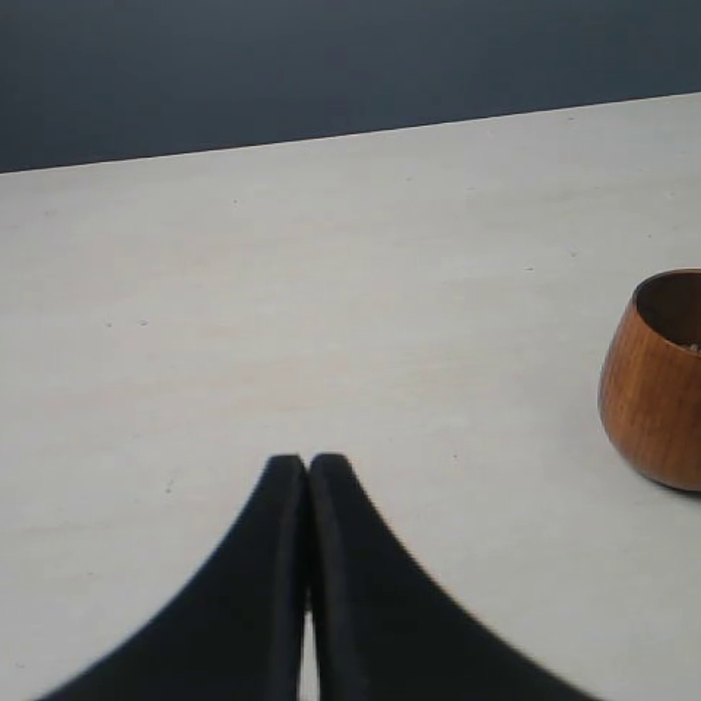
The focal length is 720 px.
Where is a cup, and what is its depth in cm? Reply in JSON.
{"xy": [691, 380], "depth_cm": 27.2}
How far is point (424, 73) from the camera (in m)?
0.927
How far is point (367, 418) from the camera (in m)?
0.363
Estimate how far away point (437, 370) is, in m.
0.390
